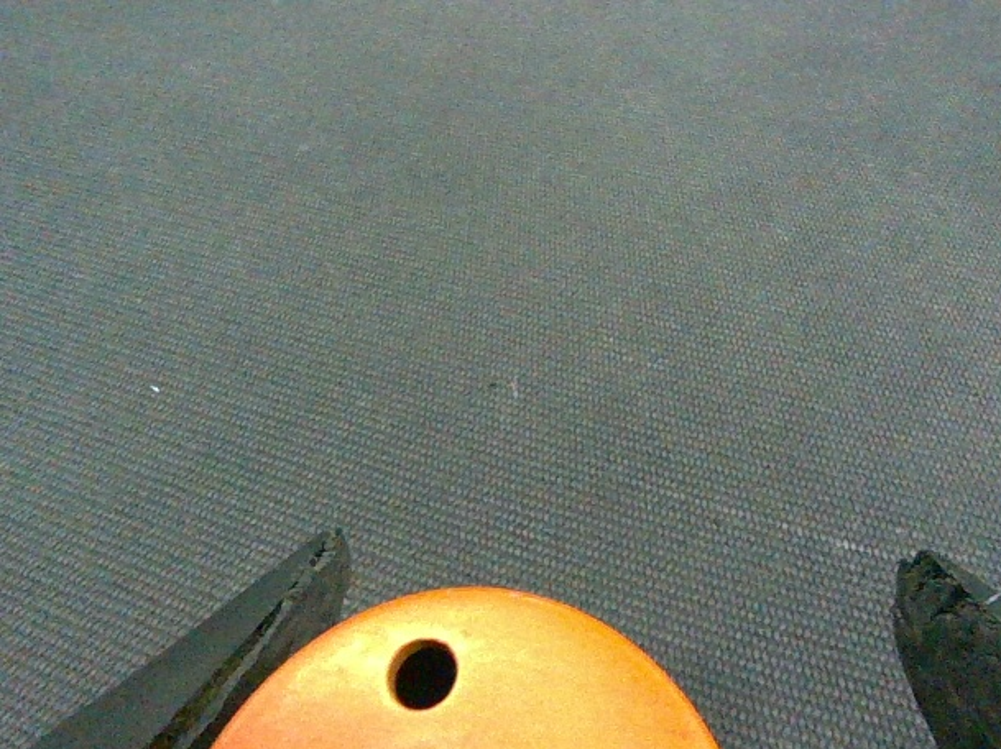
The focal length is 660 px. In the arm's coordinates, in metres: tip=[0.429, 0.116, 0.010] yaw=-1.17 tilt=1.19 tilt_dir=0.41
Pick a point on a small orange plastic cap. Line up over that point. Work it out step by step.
Small orange plastic cap: at (451, 689)
Where the gripper would land: (584, 652)
Error right in the picture ≈ -0.016 m
Error up in the picture ≈ -0.026 m
Picture right, in the arm's axes = (cos(yaw), sin(yaw)) = (cos(-1.17), sin(-1.17)) = (0.390, -0.921)
Picture up, in the arm's axes = (-sin(yaw), cos(yaw)) = (0.921, 0.390)
Move = error right · picture right + error up · picture up = -0.016 · (0.390, -0.921) + (-0.026) · (0.921, 0.390) = (-0.030, 0.005) m
Goal = tip + move = (0.429, 0.116) + (-0.030, 0.005) = (0.399, 0.121) m
Distance to move = √((-0.030)² + 0.005²) = 0.030 m
Lined up before the move (within 0.02 m)? 0.030 ≥ 0.02, so no
